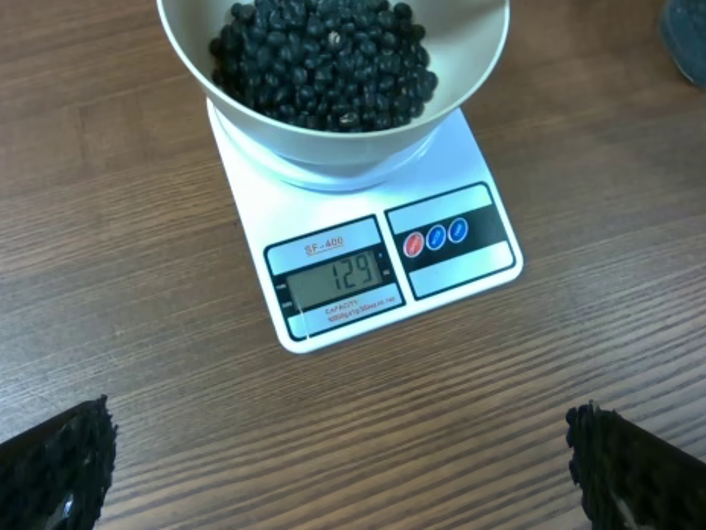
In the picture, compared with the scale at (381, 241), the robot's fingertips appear lower.
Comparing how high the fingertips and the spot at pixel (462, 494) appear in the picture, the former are higher.
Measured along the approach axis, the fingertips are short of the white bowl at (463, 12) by 23.7cm.
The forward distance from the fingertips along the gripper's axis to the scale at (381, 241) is 19.0cm.
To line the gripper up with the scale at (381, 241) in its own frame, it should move 1.6cm to the right and 4.5cm down.
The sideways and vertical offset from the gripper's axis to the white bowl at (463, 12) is 6.1cm to the right and 7.4cm up.
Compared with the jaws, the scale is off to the right.
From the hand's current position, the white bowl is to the right.
